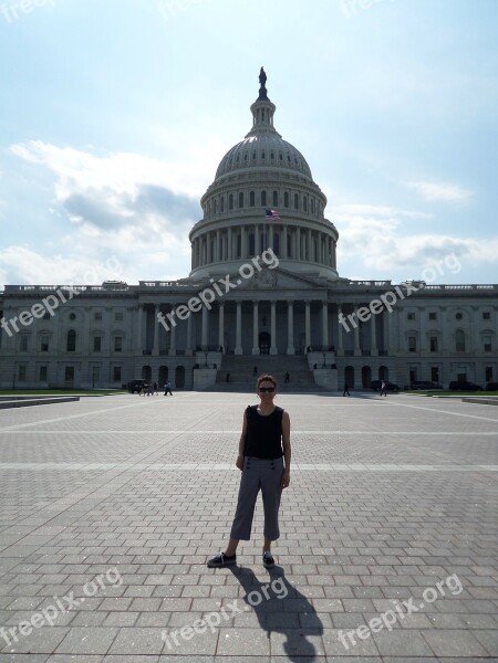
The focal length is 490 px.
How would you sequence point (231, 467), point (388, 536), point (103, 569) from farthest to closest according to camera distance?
point (231, 467)
point (388, 536)
point (103, 569)

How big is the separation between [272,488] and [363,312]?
72.4m

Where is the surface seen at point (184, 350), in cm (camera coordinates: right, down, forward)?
(-974, 291, 7300)

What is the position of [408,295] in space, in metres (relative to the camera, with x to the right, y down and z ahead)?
(25.22, -5.67, 76.50)

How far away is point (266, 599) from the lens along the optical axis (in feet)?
15.3

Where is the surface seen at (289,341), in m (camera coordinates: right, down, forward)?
(5.80, 1.51, 69.69)

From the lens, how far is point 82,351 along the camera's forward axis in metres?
76.9

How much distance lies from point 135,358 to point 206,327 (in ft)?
38.7

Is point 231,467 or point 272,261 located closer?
point 231,467

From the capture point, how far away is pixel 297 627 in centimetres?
416

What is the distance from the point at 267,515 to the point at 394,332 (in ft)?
243

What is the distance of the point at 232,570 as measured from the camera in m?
5.31

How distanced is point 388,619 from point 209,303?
69126mm

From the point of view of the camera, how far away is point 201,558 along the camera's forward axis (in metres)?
5.55

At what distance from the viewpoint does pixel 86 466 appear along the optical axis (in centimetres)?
1048

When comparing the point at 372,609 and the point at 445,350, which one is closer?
the point at 372,609

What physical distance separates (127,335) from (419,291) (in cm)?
4652

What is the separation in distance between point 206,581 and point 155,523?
6.56ft

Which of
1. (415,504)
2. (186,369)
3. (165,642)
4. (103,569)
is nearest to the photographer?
(165,642)

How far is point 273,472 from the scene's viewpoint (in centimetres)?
562

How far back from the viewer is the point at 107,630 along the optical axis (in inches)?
161

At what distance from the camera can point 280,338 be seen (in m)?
77.1

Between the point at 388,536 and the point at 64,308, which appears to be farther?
the point at 64,308
